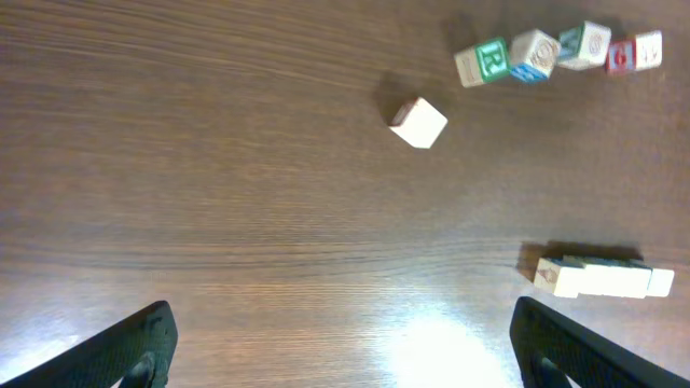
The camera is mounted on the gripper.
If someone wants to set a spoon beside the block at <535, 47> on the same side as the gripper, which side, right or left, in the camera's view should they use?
left
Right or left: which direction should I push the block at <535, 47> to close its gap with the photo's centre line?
left
